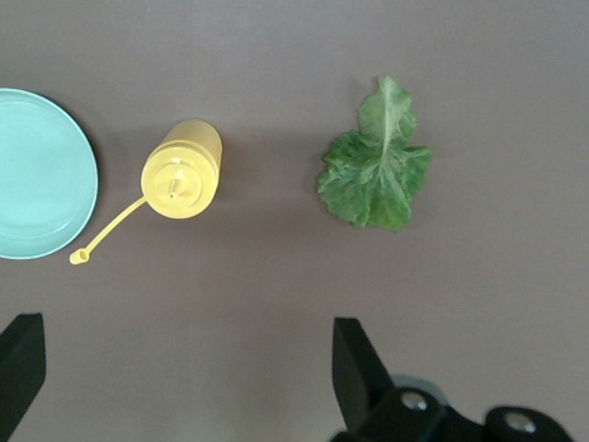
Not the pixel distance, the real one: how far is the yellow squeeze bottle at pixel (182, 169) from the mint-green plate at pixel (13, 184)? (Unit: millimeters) ~286 millimeters
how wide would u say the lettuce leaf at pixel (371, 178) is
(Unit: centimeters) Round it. ~10 centimeters
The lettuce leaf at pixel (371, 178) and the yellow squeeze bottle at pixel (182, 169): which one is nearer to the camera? The yellow squeeze bottle
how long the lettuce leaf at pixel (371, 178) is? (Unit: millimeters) ~161 millimeters
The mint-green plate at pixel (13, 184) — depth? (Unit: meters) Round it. ~0.57 meters
